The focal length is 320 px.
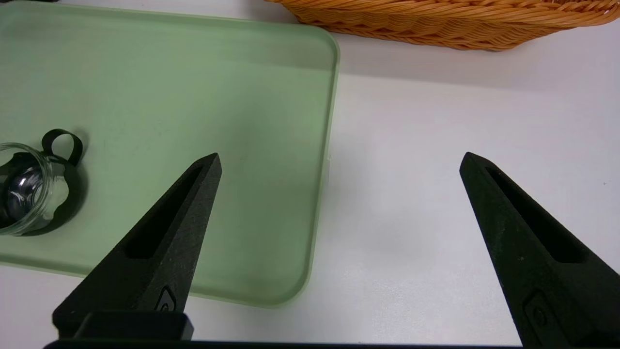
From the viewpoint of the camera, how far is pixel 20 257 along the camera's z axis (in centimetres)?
28.8

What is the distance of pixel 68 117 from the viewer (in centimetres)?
31.9

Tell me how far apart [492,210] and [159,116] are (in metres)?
0.31

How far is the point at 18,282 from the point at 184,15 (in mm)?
303

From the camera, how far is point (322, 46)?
0.33 m

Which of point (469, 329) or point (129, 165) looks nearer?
point (469, 329)

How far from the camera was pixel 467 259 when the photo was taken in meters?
0.27

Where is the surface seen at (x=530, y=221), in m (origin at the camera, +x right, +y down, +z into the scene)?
(0.061, 0.012, 0.087)

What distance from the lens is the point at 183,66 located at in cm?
32.7

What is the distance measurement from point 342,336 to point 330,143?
0.557 ft

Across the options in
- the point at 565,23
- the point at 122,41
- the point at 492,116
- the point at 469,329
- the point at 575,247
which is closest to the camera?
the point at 575,247

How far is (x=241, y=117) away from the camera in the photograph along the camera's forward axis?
31.1 centimetres

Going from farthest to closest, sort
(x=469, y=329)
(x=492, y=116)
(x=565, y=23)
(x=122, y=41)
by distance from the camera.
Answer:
(x=122, y=41) → (x=492, y=116) → (x=469, y=329) → (x=565, y=23)

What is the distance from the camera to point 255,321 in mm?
266

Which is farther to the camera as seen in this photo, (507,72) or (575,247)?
(507,72)

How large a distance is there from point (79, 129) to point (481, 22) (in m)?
0.38

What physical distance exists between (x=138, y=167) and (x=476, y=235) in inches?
12.60

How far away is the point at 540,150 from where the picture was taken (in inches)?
11.42

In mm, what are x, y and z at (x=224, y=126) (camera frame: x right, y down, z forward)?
(-86, -50, 309)

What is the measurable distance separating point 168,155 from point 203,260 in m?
0.11

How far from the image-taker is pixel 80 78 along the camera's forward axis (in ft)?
1.08

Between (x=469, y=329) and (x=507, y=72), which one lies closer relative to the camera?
(x=469, y=329)

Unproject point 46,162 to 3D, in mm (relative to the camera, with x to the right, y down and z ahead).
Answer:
(-219, -12, 256)
